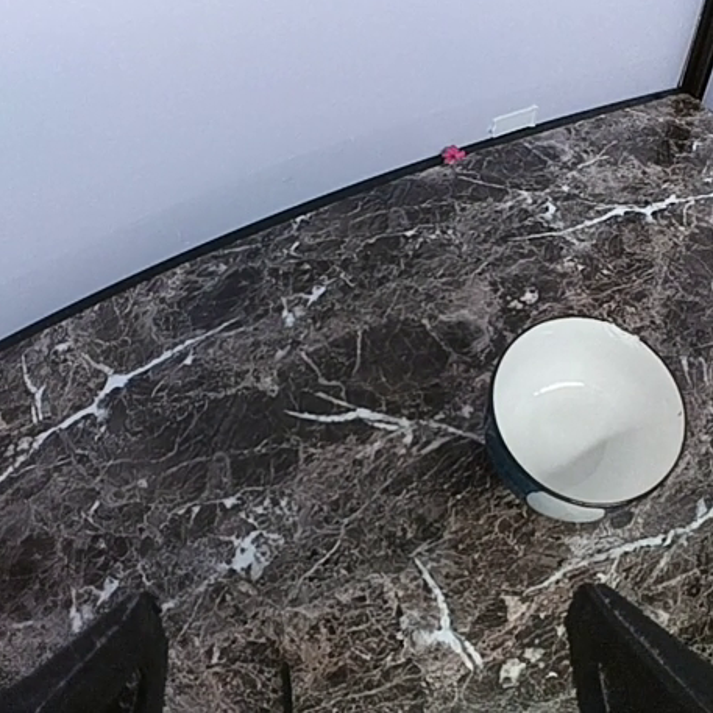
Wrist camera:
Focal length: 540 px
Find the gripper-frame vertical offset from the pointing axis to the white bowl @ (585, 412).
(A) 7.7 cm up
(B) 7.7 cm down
(B) 7.7 cm down

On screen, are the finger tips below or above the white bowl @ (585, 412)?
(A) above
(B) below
(B) below

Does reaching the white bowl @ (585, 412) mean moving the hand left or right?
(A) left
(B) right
(B) right

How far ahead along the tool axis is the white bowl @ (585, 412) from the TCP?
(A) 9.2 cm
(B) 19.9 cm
(B) 19.9 cm

